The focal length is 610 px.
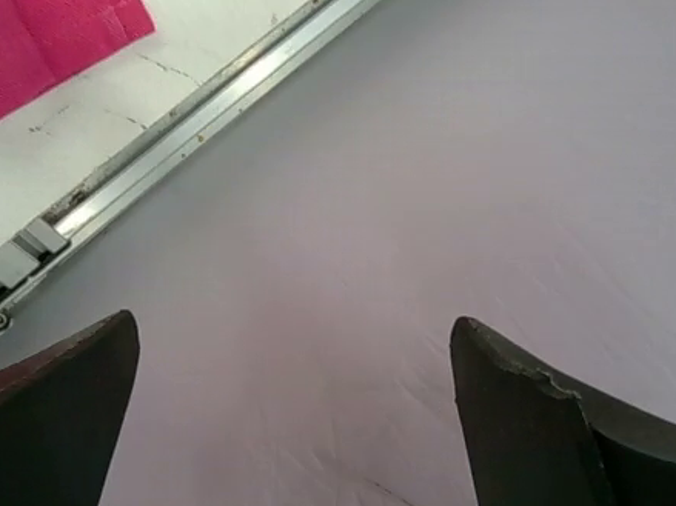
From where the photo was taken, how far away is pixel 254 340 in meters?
0.252

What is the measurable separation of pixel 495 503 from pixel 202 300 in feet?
0.635

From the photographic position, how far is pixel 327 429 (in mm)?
211

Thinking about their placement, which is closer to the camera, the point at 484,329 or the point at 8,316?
the point at 484,329

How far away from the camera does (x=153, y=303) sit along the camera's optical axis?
295 millimetres

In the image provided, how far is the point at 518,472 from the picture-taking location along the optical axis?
100 mm

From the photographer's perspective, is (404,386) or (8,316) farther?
(8,316)

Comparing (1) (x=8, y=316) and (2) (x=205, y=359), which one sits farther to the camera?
(1) (x=8, y=316)

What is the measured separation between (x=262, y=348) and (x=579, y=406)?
17.3 cm

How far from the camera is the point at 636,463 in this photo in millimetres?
64

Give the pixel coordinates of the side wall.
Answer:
[518, 191]

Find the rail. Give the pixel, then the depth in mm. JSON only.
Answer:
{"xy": [257, 54], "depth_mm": 313}

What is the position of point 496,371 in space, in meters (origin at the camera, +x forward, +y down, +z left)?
(0.113, 0.022, -0.029)

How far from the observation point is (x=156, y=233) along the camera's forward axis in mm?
320

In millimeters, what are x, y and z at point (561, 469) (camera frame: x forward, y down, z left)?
(83, 30, -31)

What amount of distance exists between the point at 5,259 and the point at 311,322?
6.77 inches

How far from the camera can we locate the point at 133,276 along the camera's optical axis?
1.022 feet

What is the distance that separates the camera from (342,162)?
0.967 ft

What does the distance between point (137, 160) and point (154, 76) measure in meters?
0.053
